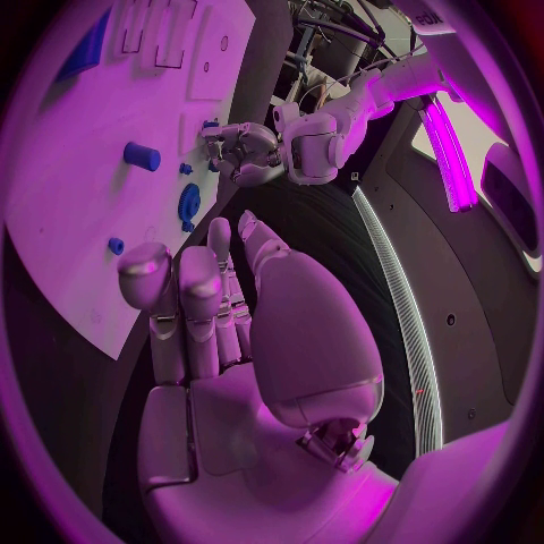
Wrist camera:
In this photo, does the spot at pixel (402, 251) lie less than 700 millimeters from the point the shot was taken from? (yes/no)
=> no
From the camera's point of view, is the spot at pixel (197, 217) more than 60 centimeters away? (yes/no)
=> no
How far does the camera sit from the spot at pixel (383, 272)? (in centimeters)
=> 159.9 centimeters
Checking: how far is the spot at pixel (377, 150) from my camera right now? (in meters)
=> 2.201 meters
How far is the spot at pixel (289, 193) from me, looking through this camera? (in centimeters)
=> 158.9 centimeters
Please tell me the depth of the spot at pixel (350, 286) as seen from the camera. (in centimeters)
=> 119.6 centimeters
